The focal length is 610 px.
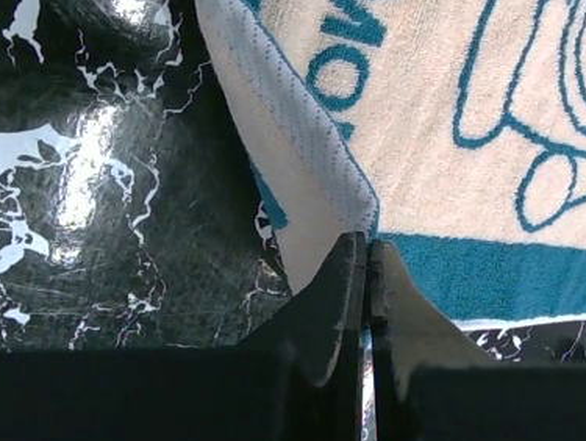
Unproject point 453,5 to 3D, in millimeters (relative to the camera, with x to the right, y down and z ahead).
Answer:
(61, -82, 221)

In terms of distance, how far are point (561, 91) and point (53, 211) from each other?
0.22 meters

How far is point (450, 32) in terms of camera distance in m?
0.23

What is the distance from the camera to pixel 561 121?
0.28 m

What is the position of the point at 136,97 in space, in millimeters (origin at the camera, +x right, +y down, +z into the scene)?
(-47, -38, 192)

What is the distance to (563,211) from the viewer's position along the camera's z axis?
12.27 inches

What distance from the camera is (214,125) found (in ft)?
0.68

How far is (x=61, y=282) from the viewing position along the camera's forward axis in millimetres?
212

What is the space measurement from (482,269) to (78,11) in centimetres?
21.6

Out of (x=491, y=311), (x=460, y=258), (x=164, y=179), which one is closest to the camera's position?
(x=164, y=179)

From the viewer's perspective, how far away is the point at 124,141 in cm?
19.7

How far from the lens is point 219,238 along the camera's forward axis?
23.0 cm

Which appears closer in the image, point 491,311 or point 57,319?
point 57,319

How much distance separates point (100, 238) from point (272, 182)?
60mm

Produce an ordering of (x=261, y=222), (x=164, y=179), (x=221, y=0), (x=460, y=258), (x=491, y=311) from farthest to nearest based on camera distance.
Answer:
(x=491, y=311) > (x=460, y=258) > (x=261, y=222) > (x=164, y=179) > (x=221, y=0)

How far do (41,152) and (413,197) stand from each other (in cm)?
14.3

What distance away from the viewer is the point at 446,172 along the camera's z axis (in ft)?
0.85

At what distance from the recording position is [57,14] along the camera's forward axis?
0.564 ft

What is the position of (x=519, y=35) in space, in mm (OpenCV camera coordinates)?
(95, -78, 242)

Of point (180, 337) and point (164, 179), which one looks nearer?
point (164, 179)

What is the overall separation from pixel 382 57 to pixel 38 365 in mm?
200

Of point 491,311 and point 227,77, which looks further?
point 491,311

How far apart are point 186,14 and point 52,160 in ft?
0.19
